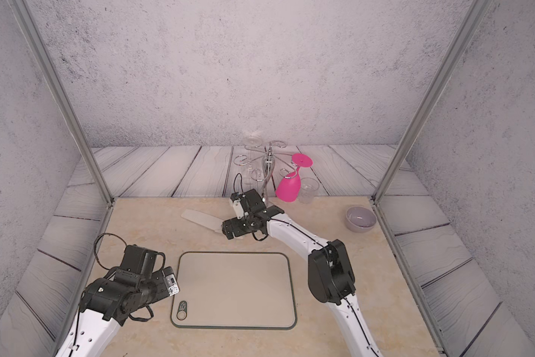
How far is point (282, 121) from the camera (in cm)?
100.7
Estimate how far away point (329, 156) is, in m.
1.116
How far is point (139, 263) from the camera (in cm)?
55.5
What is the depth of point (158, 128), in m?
1.028
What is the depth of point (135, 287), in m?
0.547
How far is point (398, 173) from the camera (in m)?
1.136
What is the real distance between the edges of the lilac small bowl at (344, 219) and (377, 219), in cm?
13.3
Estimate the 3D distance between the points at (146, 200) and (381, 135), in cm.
97.6
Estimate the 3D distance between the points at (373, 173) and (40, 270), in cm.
124.9
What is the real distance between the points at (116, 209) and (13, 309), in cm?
57.3
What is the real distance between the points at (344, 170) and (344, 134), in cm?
17.4
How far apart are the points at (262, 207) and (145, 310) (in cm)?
44.0
